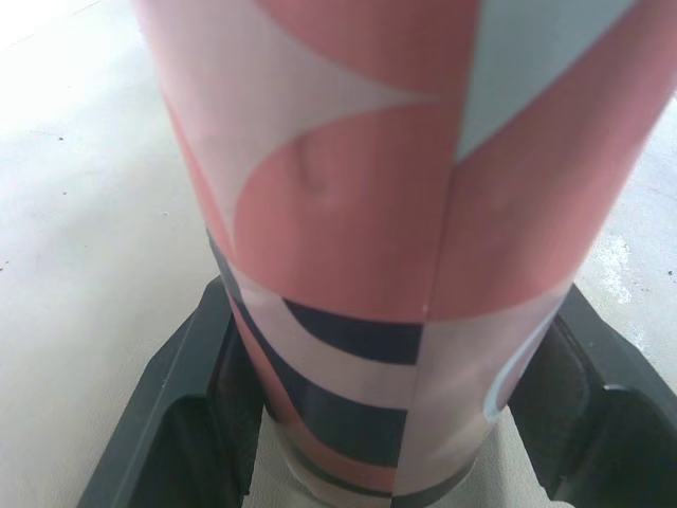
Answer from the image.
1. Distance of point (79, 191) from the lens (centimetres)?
14.4 centimetres
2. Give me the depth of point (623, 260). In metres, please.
0.121 metres
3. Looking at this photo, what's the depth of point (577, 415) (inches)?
2.4 inches
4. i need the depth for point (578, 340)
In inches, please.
2.4 inches
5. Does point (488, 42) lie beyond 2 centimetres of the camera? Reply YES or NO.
YES
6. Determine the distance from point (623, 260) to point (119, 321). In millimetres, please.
142 millimetres
